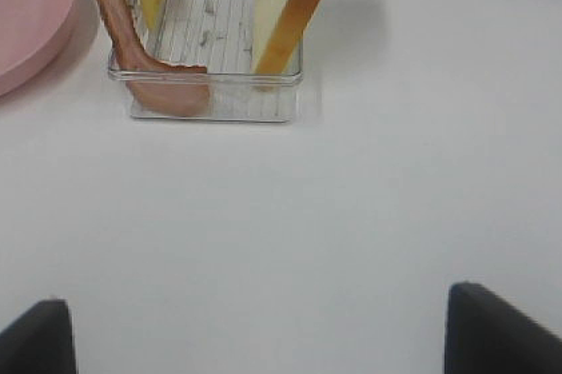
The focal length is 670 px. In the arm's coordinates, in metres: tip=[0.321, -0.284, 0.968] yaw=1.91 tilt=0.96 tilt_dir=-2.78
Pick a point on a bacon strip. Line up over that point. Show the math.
Bacon strip: at (183, 100)
Where the gripper would land: below the image
Offset right in the image ≈ -0.046 m
Offset up in the image ≈ 0.256 m
Image right, in the arm's axes = (cos(yaw), sin(yaw)) = (cos(1.91), sin(1.91)) = (-0.333, 0.943)
Image up, in the arm's axes = (-sin(yaw), cos(yaw)) = (-0.943, -0.333)
Move = offset right * image right + offset up * image up = -0.046 * (-0.333, 0.943) + 0.256 * (-0.943, -0.333) = (-0.226, -0.129) m
Goal = tip + move = (0.321, -0.284) + (-0.226, -0.129) = (0.095, -0.413) m
Distance to move = sqrt((-0.226)^2 + (-0.129)^2) = 0.260 m
Lined up before moving (within 0.02 m)? 0.260 >= 0.02, so no
